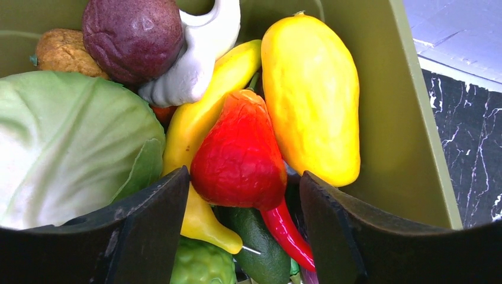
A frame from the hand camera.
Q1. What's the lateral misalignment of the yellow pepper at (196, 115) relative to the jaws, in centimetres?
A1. 3.2 centimetres to the left

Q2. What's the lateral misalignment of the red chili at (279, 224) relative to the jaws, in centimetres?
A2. 2.7 centimetres to the right

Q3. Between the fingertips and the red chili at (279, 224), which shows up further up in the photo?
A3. the fingertips

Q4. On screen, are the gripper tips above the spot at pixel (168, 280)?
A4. yes

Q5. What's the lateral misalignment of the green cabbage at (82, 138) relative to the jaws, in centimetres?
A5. 7.0 centimetres to the left

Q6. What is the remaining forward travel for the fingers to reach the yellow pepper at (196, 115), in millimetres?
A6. around 42 millimetres

